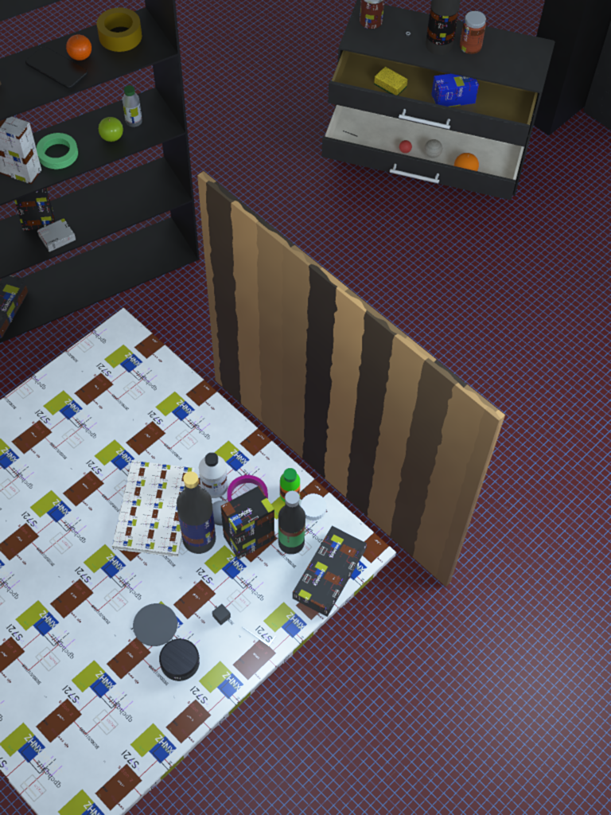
Q1. From this vantage point, how far off is the block at x=221, y=614?
A1. 8.5 ft

Q2. What depth does the camera see the bottle at x=196, y=516 at?
A2. 8.3 ft

Q3. depth of point x=300, y=532
A3. 8.5 ft

Q4. Check whether the distance from the camera to the cap at x=313, y=506 is below 4 ft. Write 1 for yes and 0 for no.
A4. 0

Q5. How distant is the cap at x=313, y=506 from the bottle at x=196, y=516?
A5. 1.1 ft

Q6. how far is it the block at x=221, y=614 to the book at x=151, y=509
A6. 1.0 ft

Q7. Can you tell me whether the book at x=151, y=509 or point x=230, y=384 is closer to the camera?
A7. the book at x=151, y=509

